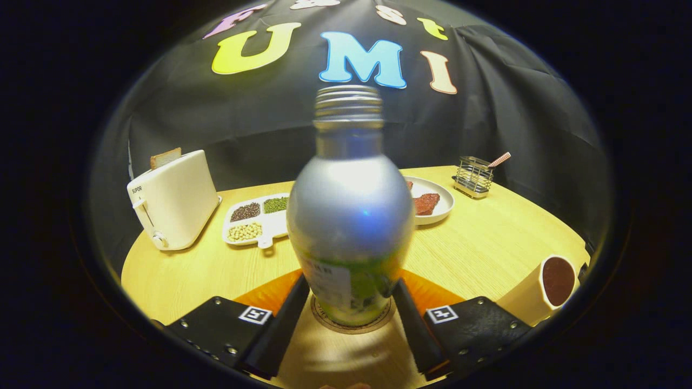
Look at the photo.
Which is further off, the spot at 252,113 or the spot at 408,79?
spot at 408,79
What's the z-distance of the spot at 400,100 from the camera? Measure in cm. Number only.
56.6
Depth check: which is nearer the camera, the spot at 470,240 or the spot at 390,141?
spot at 470,240
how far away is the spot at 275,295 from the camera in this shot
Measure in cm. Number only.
8.9
